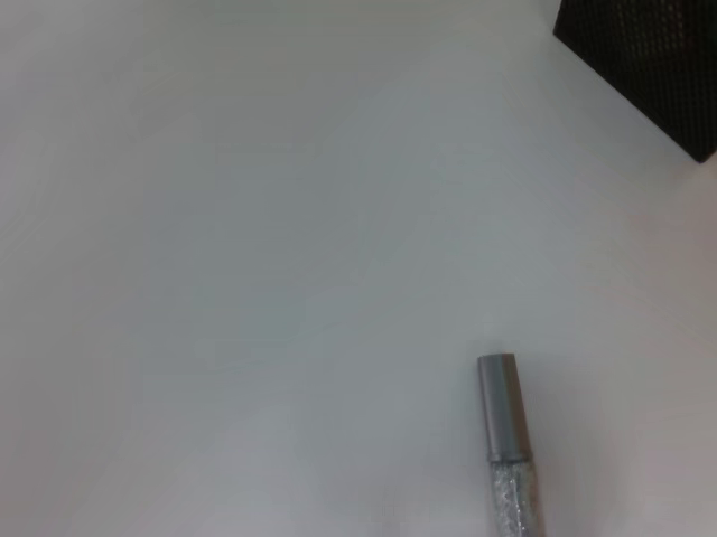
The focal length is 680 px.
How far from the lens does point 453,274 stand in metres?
0.231

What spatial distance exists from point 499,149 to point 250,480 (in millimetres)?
141

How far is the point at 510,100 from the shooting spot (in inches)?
9.62

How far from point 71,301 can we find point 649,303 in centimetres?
19.7

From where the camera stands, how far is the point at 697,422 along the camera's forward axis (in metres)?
0.213

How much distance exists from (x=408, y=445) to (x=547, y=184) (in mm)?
101

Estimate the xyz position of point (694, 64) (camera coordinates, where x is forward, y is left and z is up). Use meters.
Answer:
(0.195, -0.093, 0.059)

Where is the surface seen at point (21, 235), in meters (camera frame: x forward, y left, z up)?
(0.250, 0.126, 0.013)

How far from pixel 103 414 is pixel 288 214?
93mm

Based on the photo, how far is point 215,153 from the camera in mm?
250

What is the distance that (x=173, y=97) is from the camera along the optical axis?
25.8 centimetres

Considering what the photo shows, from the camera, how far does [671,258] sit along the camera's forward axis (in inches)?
8.86

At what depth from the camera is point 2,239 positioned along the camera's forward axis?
0.821ft

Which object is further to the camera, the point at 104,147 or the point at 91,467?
the point at 104,147

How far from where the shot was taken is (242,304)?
0.236 m

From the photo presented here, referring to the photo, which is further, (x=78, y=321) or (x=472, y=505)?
(x=78, y=321)

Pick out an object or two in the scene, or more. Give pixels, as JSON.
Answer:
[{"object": "black mesh pen holder", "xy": [655, 57]}]

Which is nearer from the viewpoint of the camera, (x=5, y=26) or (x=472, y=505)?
(x=472, y=505)
